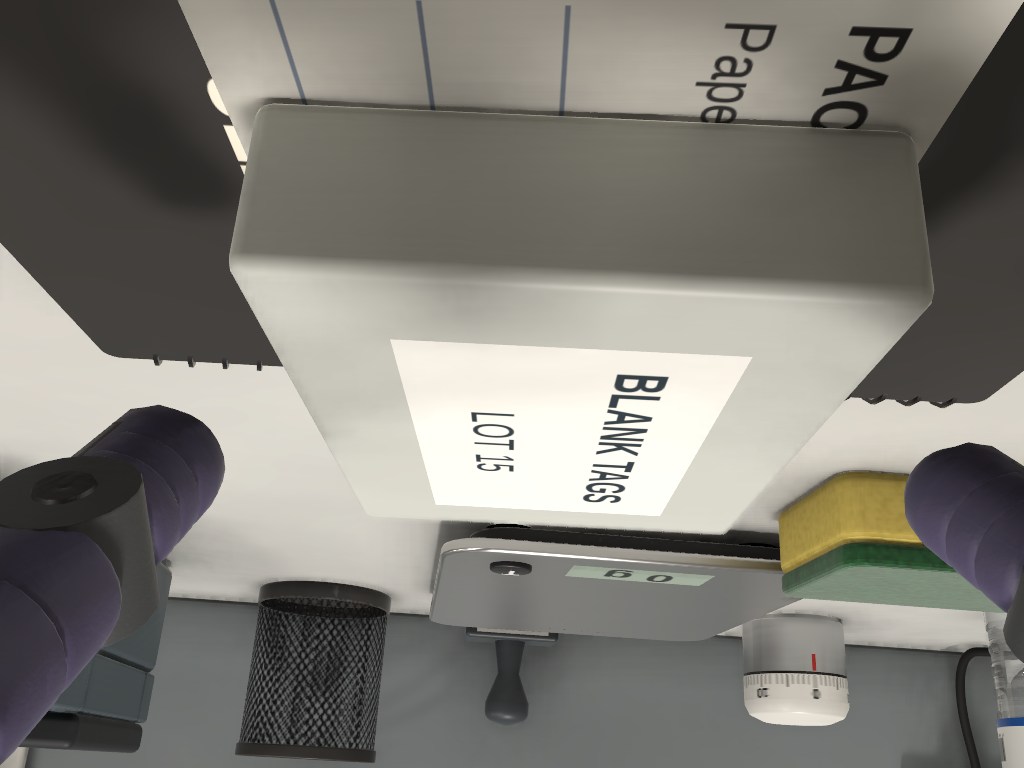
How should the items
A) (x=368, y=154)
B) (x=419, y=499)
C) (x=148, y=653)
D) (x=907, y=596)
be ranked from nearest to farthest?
(x=368, y=154)
(x=419, y=499)
(x=907, y=596)
(x=148, y=653)

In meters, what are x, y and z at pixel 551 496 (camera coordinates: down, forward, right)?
(0.019, 0.162, 0.007)

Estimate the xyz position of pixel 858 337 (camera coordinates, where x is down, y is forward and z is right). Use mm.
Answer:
(-5, 99, 36)

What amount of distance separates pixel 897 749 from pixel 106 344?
2.062ft

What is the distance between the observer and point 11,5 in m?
0.122

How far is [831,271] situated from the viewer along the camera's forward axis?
0.305 ft

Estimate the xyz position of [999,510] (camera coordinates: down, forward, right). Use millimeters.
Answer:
(16, 118, 60)

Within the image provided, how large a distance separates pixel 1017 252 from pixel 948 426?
123mm

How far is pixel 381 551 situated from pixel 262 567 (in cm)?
9.5

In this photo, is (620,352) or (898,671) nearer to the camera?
(620,352)

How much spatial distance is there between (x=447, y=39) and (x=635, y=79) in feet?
0.063

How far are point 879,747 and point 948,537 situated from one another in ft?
2.033

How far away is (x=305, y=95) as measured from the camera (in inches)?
3.95

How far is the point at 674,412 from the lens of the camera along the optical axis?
0.122 metres

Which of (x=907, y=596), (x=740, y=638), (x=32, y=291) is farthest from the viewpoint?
(x=740, y=638)

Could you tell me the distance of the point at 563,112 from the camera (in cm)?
10.1

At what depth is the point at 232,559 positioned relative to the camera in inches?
20.39

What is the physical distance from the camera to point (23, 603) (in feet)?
0.310

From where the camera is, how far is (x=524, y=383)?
0.379 feet

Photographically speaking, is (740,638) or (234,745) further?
(740,638)

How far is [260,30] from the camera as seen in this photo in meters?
0.092

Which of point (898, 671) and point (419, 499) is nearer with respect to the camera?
point (419, 499)

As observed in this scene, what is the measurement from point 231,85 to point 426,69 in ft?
0.069
